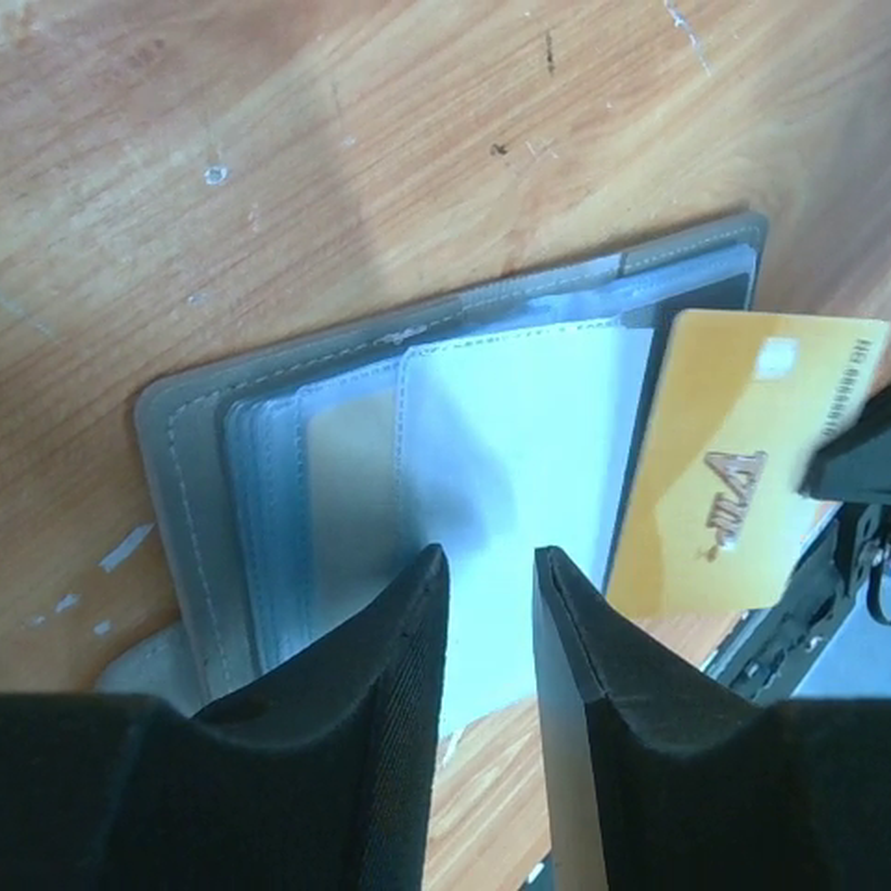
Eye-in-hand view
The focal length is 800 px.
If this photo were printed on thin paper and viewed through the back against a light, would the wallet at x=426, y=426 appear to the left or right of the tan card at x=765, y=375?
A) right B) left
A)
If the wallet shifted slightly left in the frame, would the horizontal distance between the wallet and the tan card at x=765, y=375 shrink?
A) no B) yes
A)
